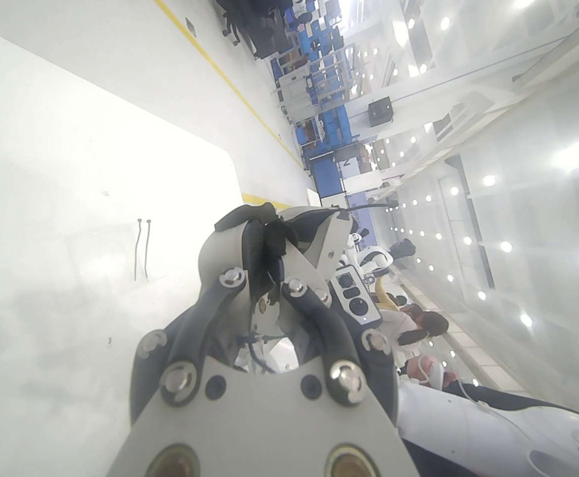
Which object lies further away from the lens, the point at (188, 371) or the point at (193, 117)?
The point at (193, 117)
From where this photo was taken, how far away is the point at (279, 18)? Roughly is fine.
3.3 metres
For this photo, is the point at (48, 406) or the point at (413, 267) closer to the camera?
The point at (48, 406)
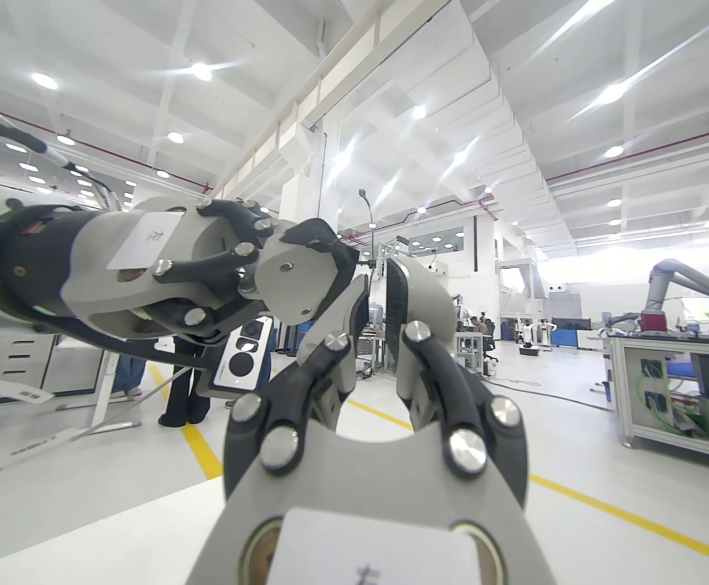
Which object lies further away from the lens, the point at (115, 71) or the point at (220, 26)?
The point at (115, 71)
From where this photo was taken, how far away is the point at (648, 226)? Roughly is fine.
5.6 metres
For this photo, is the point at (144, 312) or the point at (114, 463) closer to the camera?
The point at (144, 312)
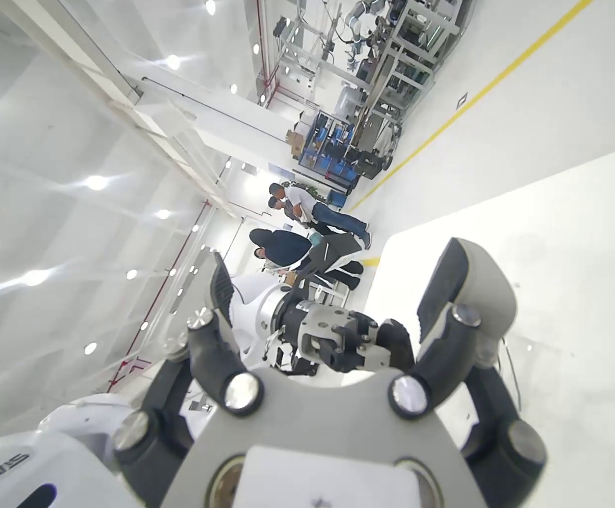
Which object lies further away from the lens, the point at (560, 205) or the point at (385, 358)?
The point at (560, 205)
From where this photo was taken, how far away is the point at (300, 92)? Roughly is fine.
4.9 metres
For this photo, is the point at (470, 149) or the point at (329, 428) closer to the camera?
The point at (329, 428)
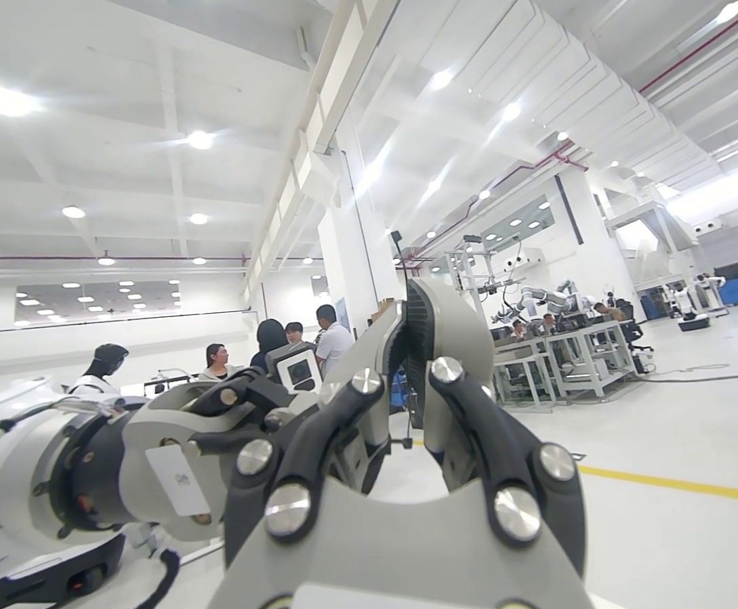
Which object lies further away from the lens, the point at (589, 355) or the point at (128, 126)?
The point at (128, 126)
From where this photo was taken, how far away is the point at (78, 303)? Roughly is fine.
6.5 metres
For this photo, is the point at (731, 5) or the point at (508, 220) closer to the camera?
The point at (731, 5)
